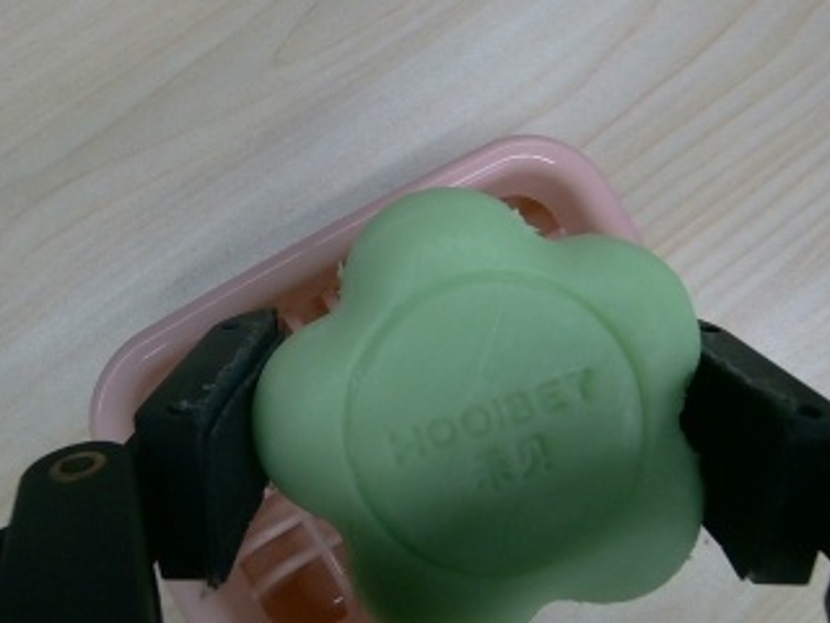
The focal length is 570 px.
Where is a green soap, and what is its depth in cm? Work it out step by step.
Location: (468, 406)
Edges: (255, 406), (680, 406)
Size in the image = 680 − 255 = 425 px
True size ≈ 5.9 cm
Depth = focal length × true size / size in the image = 570 × 5.9 / 425 = 7.9 cm
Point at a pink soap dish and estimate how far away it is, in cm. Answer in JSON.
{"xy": [289, 585], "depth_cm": 12.4}
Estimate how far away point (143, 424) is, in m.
0.068
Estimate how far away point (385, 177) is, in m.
0.151
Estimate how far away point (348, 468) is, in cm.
7.5
